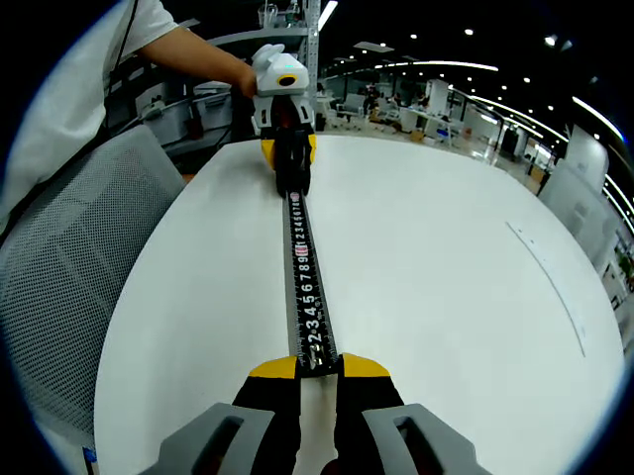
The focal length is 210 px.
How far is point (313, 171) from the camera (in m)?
0.359
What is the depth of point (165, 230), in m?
0.227
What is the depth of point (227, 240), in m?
0.216
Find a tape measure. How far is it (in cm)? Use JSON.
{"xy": [318, 356], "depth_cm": 11.3}
